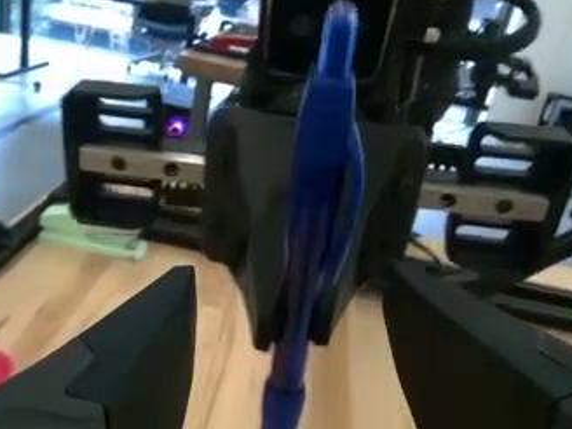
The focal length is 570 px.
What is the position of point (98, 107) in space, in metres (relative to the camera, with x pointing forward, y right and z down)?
(0.196, -0.067, -0.038)

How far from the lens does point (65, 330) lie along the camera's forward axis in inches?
19.36

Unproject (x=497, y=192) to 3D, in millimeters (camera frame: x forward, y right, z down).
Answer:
(214, 77, -8)

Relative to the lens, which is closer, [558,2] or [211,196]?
[211,196]

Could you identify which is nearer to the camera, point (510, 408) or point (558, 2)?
point (510, 408)

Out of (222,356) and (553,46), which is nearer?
(222,356)

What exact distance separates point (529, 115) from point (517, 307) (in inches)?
166.35

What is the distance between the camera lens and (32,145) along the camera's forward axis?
2.944 meters

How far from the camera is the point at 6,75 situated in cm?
386.2

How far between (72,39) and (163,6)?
1236 millimetres

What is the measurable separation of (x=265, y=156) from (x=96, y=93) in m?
0.067

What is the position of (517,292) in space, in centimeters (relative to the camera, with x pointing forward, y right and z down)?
(71.0, 27.6, 9.3)

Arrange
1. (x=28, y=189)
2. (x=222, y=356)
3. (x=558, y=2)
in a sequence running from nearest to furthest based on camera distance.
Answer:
(x=222, y=356), (x=28, y=189), (x=558, y=2)

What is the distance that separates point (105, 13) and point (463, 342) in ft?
15.249

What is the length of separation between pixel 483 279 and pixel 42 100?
142.12 inches

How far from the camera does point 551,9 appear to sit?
4188 mm

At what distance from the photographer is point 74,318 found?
51.0 cm

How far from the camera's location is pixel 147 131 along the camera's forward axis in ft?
0.677

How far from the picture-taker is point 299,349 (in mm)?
139

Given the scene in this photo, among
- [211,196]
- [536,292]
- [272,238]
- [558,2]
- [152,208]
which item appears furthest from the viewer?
[558,2]

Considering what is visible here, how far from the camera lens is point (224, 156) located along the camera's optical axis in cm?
18.8

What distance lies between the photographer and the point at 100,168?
206 mm

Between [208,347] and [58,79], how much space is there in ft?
13.234
